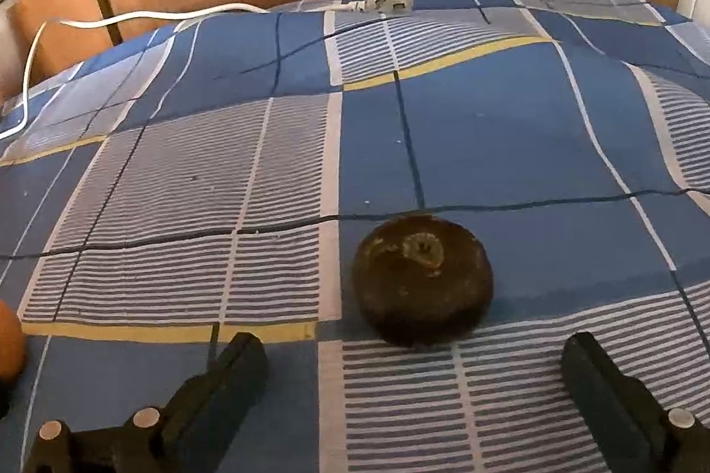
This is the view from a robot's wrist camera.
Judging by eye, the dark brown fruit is 11 centimetres from the camera.
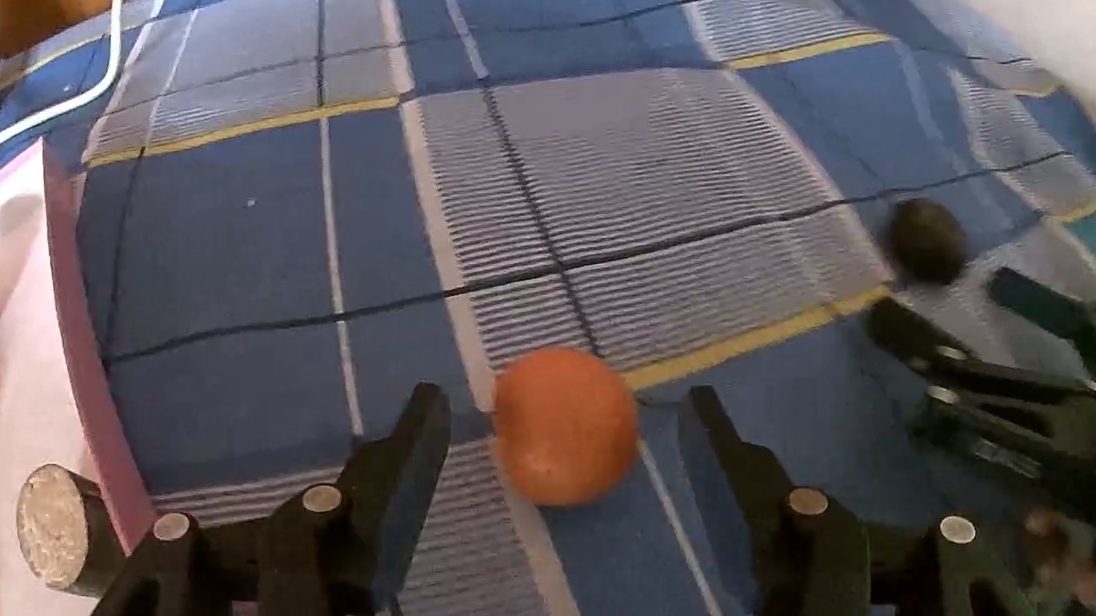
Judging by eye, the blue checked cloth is 18 centimetres from the camera.
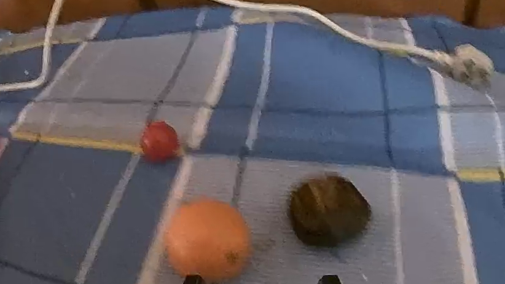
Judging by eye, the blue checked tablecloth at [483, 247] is 19 centimetres from the camera.
